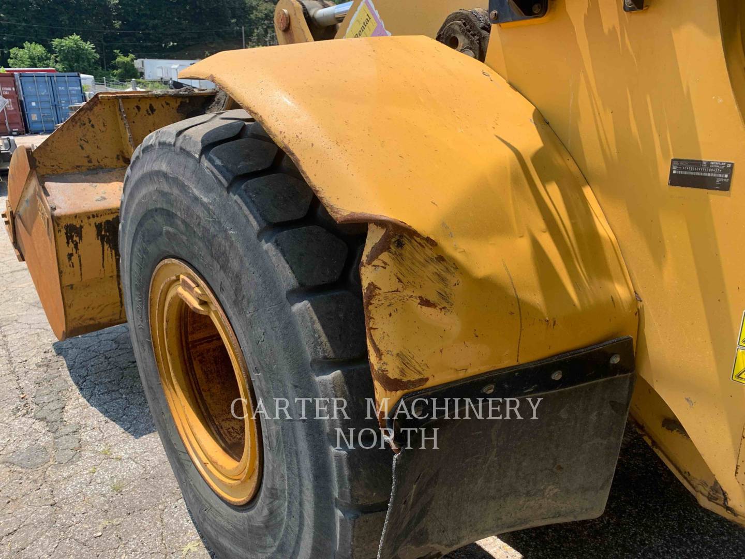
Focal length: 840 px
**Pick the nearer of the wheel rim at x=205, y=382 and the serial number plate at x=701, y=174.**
The serial number plate

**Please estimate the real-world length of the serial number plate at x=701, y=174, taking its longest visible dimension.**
0.13 m

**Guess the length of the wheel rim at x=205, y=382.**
0.74 m

